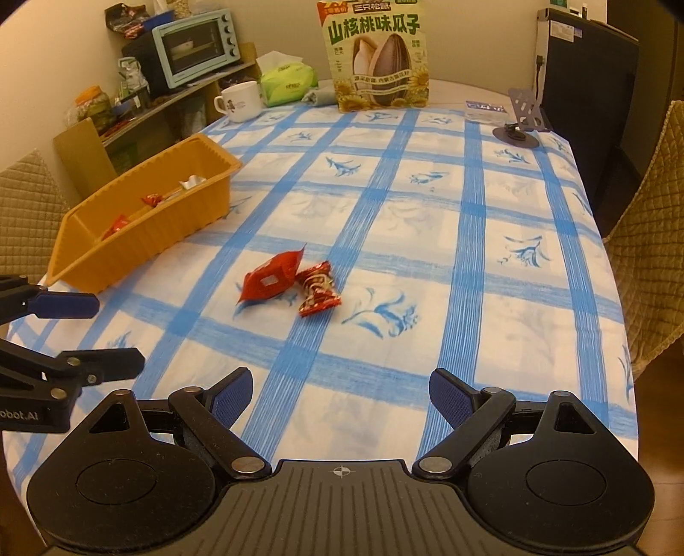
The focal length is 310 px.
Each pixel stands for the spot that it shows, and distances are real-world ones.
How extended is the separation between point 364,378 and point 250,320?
0.357 feet

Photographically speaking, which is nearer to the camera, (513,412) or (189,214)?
(513,412)

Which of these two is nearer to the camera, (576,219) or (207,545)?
(207,545)

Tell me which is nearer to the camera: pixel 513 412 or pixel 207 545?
pixel 207 545

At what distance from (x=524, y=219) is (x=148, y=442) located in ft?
1.219

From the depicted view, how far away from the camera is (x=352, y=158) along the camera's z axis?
16.81 inches

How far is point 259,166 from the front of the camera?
44.8cm

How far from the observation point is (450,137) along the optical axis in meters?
0.449

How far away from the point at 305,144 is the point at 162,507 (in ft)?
1.717

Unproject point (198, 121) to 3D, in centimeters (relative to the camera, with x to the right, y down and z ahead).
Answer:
(-61.6, -75.3, 113.6)

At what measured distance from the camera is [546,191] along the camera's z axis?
1.112ft

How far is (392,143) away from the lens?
447mm

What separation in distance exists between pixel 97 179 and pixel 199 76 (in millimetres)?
624

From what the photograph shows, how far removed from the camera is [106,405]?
0.222 ft

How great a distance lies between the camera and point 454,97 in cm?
59.8

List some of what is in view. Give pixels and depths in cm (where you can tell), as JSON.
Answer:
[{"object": "toaster oven", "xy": [193, 45], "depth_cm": 92.5}, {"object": "white mug", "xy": [240, 102], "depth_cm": 57.5}, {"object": "big sunflower-seed bag", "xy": [378, 60], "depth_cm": 47.6}, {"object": "orange tray", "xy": [150, 240], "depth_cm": 31.5}, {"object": "green tissue pack", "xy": [289, 84], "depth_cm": 63.3}, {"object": "phone stand", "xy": [519, 128]}]

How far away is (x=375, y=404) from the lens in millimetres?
205

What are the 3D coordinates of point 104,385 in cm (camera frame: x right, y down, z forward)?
(-22.3, 8.4, 23.2)
